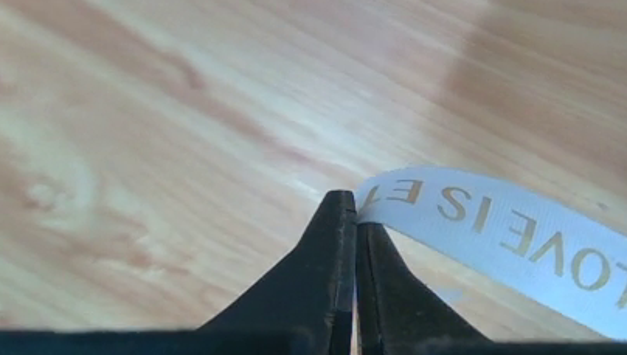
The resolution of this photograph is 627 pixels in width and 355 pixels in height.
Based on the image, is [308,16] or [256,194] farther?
[256,194]

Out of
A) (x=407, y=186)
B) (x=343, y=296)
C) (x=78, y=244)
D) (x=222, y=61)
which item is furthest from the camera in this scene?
(x=78, y=244)

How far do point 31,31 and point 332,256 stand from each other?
0.243m

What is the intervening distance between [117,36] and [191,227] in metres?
0.091

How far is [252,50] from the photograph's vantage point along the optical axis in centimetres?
28.2

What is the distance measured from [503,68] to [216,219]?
144 mm

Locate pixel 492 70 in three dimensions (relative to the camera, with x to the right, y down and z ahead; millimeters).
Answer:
(71, -42, 259)

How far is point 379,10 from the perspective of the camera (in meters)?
0.263

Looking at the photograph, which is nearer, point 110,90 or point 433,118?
point 433,118

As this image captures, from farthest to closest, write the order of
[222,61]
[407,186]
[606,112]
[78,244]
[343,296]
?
[78,244] → [222,61] → [606,112] → [407,186] → [343,296]

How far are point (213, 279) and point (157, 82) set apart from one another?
9.5cm

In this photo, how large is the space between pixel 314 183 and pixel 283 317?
20.2 cm

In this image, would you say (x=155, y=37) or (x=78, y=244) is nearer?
(x=155, y=37)

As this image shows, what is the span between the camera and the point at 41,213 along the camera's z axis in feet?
1.096

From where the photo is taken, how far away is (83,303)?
34.4 centimetres

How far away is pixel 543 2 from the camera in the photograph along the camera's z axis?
0.246 metres

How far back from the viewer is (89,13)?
296 mm

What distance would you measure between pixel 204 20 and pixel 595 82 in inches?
6.34

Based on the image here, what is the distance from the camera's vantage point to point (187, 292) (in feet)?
1.068

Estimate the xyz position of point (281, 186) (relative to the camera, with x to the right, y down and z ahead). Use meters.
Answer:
(-0.013, 0.004, 0.297)

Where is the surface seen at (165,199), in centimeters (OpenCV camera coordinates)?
(-6.7, 1.0, 31.4)

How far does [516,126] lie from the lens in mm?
263

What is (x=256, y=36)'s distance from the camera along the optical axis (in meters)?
0.280
